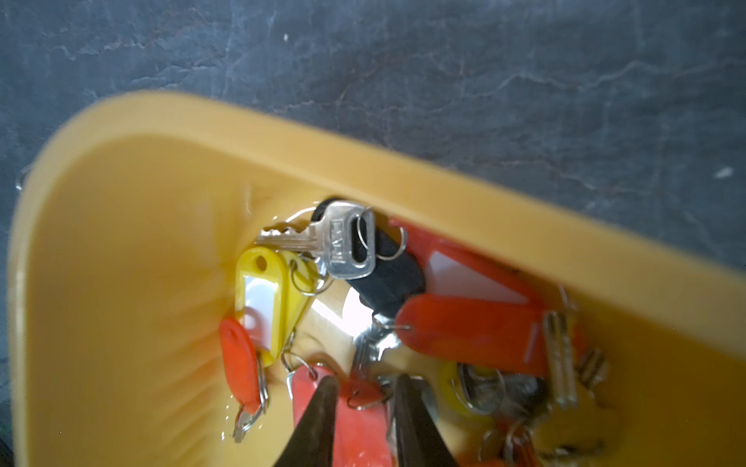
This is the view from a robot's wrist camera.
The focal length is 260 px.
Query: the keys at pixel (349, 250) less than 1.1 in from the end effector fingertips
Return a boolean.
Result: False
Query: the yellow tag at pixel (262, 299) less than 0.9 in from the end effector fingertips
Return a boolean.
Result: False
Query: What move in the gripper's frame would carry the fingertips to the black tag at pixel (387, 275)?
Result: 0.3 in right / 1.5 in up / 0.3 in forward
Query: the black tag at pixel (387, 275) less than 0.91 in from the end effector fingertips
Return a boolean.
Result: False
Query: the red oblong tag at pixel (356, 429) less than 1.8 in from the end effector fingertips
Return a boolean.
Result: True
